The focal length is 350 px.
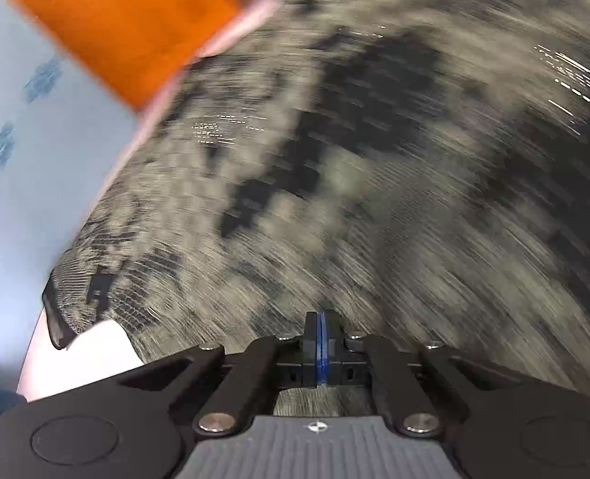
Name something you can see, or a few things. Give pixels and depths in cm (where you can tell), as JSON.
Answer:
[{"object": "light blue box", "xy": [5, 144]}, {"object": "orange box", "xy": [121, 18], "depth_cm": 38.2}]

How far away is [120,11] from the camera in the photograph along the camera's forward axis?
0.375 metres

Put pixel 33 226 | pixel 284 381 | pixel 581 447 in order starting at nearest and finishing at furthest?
pixel 581 447 < pixel 284 381 < pixel 33 226

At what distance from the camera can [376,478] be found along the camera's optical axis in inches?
1.83

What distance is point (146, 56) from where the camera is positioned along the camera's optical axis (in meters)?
0.428

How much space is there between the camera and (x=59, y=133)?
369mm

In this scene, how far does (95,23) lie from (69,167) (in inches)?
8.24

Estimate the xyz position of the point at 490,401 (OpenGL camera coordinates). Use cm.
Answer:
(4.2, -3.5, -6.1)

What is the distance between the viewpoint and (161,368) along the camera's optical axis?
0.082 m

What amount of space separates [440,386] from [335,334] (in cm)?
4.0

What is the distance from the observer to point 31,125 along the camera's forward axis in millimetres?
335

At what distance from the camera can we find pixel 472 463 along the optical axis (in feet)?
0.149

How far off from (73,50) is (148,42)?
116 mm

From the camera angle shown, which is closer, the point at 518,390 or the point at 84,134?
the point at 518,390

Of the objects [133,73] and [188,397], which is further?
[133,73]

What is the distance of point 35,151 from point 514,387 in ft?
1.663

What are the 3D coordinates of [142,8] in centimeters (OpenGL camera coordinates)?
(-22.9, 33.4, -38.9)

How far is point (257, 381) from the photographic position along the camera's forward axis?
0.252 ft
